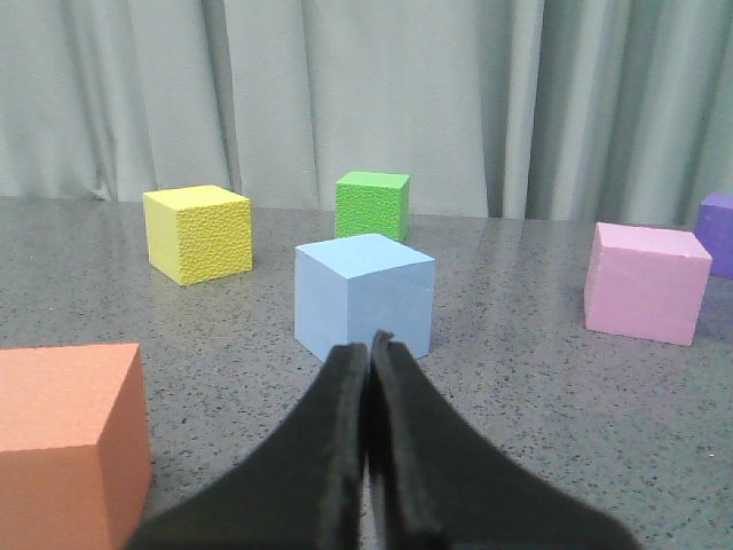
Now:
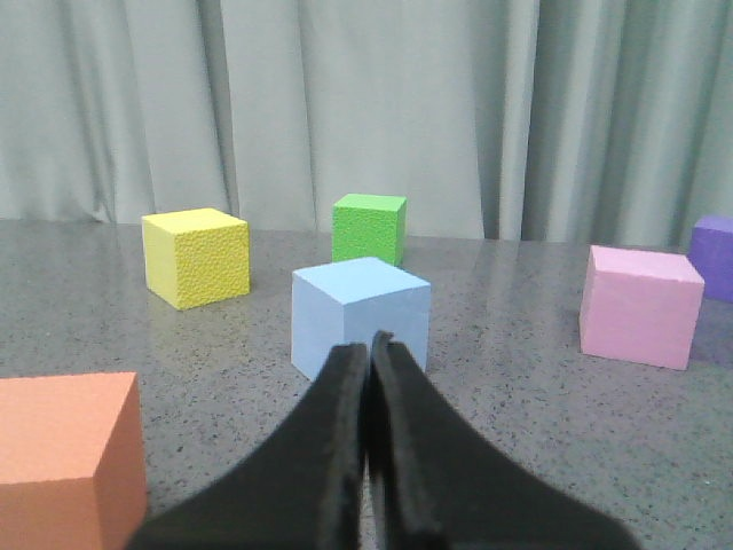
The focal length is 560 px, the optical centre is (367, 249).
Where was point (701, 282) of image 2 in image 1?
[708, 258]
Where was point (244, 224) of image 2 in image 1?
[246, 200]
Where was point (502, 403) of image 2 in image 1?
[506, 378]
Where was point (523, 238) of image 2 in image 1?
[528, 217]
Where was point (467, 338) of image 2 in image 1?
[471, 314]
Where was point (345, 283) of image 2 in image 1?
[348, 257]
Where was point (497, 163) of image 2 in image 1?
[502, 140]
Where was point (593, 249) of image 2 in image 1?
[599, 226]
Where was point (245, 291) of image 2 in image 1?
[248, 267]
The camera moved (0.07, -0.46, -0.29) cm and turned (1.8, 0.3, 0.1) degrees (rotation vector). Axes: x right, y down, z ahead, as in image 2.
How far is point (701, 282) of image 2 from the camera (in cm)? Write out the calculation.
In image 1: (708, 258)
Lens distortion: small
Without the rotation = (708, 258) rotated by (-1.8, -0.3, -0.1) degrees = (704, 275)
Parallax in y = 275 - 282 = -7 px, too small to triangulate
Estimated depth ~ 34.2 cm
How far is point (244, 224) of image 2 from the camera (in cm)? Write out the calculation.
In image 1: (246, 200)
Lens distortion: small
Without the rotation = (246, 200) rotated by (-1.8, -0.3, -0.1) degrees = (243, 218)
Parallax in y = 218 - 224 = -6 px, too small to triangulate
Estimated depth ~ 43.9 cm
